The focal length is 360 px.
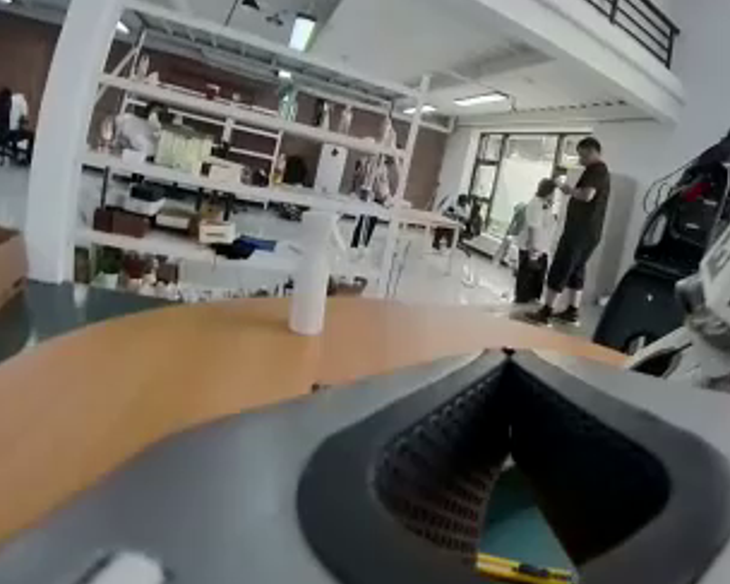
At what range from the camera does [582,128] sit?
426.1cm

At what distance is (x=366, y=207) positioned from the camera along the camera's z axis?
7.894ft

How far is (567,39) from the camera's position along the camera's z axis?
2.140m

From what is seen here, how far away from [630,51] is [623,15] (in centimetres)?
87.1

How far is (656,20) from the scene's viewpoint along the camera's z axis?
8.224 ft

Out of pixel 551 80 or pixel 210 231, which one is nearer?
pixel 210 231

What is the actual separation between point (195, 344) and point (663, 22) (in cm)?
524.6

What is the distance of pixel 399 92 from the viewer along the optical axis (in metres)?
2.222

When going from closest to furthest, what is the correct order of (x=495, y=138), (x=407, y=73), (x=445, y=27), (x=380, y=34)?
(x=445, y=27)
(x=380, y=34)
(x=407, y=73)
(x=495, y=138)

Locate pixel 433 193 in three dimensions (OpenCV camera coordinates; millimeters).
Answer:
(1172, -1746, 6365)

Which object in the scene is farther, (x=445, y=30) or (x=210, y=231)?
(x=445, y=30)

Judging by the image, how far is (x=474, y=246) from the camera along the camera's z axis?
20.068 ft

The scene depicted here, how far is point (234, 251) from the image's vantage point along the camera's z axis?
92.40 inches

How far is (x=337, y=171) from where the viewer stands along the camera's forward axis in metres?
6.993

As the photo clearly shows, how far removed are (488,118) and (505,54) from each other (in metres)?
2.509

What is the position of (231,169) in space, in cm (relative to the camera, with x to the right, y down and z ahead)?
(-82.3, -67.8, 218.2)

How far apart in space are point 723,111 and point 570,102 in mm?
2274

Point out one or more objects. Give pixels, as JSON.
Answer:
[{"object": "knife", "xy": [527, 575]}]
